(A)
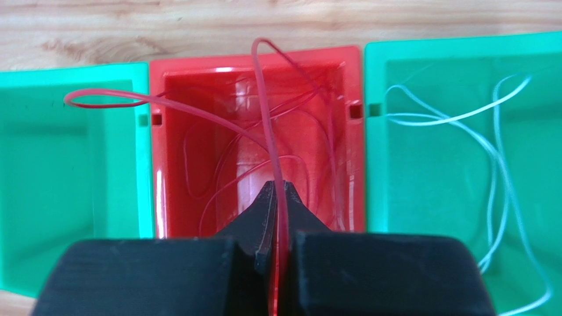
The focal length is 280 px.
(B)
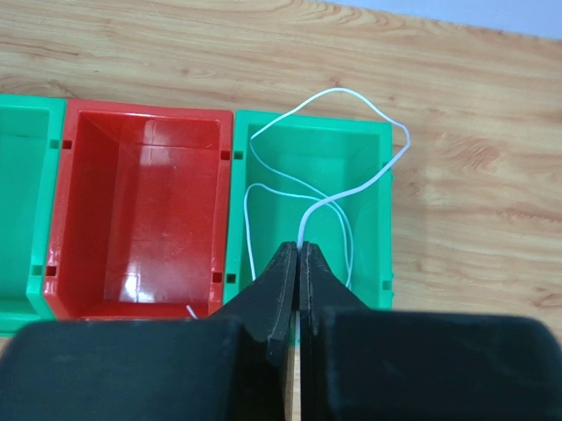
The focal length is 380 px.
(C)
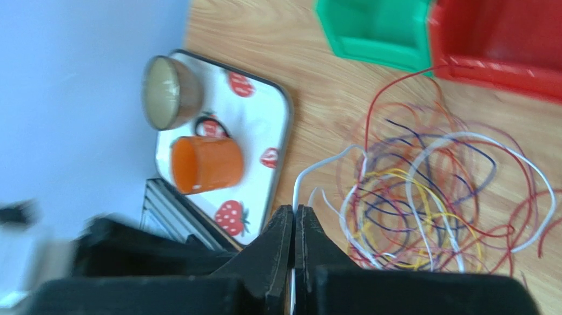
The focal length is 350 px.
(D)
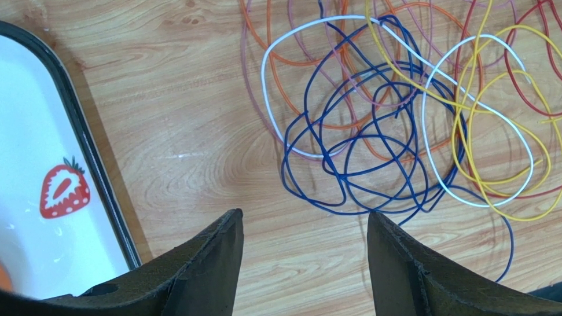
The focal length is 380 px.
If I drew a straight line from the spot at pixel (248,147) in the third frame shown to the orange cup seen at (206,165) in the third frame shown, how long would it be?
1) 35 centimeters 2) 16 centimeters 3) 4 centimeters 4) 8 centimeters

4)

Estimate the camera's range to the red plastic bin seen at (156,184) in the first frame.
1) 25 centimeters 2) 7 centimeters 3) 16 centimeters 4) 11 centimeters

3)

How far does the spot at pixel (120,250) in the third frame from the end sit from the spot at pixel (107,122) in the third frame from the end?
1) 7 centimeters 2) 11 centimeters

2)

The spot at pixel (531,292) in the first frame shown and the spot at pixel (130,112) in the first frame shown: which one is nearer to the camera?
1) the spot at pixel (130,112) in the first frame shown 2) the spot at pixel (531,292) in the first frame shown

2)

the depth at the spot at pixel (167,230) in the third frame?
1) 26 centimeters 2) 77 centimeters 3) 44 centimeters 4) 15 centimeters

2)

